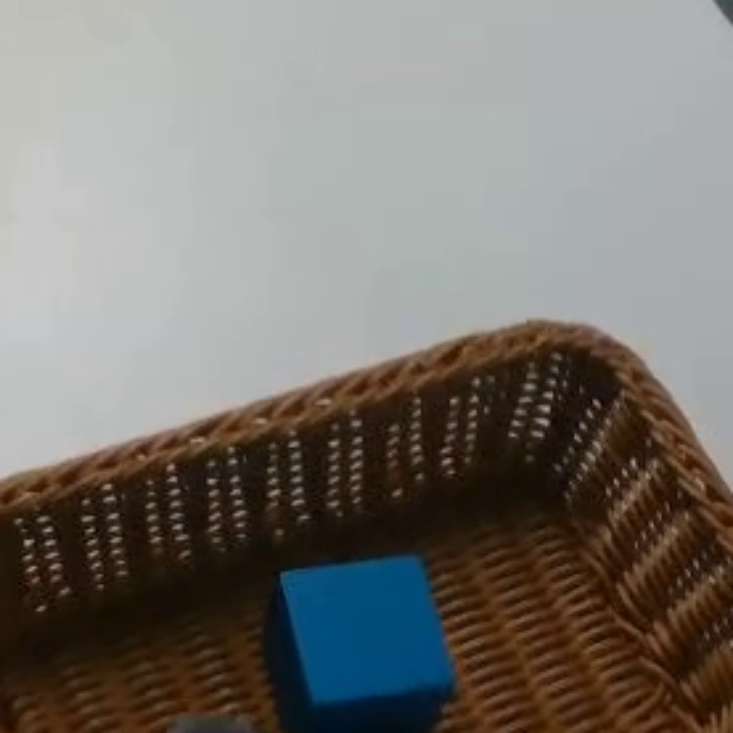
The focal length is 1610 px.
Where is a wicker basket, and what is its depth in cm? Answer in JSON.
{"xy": [654, 713], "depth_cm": 58.1}
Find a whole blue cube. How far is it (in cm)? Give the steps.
Pixel: (355, 646)
Edge pixels: (271, 672), (443, 642)
Size in the image = sqrt((443 - 271)^2 + (672 - 642)^2) = 175 px
Physical size: about 5.9 cm
Depth = focal length * physical size / size in the image = 1610 * 5.9 / 175 = 54.3 cm
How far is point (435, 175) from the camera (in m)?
0.72
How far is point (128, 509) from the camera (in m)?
0.56
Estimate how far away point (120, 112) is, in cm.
72.6
